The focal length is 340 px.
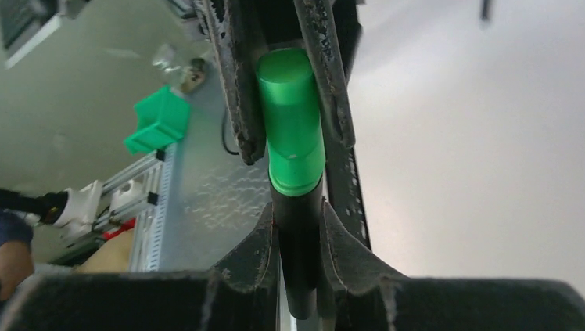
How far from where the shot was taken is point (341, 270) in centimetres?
7.6

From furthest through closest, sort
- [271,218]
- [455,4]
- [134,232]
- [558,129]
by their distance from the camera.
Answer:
[134,232]
[455,4]
[558,129]
[271,218]

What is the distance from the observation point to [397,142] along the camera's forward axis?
471mm

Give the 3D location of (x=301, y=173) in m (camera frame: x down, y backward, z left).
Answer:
(0.002, -0.102, -0.003)

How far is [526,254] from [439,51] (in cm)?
30.6

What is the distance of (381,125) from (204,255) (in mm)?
390

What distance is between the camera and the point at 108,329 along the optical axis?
0.103ft

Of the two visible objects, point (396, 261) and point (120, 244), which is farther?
point (120, 244)

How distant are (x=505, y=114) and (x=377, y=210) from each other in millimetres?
195

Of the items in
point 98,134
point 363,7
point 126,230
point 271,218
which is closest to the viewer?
point 271,218

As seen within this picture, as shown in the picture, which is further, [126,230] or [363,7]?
[126,230]

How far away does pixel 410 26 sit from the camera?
54.2cm

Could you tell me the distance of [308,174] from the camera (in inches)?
4.04

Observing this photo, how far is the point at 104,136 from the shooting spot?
5.633 feet

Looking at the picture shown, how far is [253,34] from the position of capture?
3.64 inches

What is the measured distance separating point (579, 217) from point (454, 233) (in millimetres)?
115

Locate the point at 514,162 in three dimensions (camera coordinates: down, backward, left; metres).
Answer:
(-0.003, -0.366, -0.249)

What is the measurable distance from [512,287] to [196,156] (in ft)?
2.569

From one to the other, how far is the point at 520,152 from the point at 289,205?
366 millimetres

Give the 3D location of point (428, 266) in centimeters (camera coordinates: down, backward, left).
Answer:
(11.6, -37.9, -15.7)

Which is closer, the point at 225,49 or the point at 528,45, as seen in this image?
the point at 225,49

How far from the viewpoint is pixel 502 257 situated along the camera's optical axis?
338mm

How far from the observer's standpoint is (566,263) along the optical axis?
0.996 ft
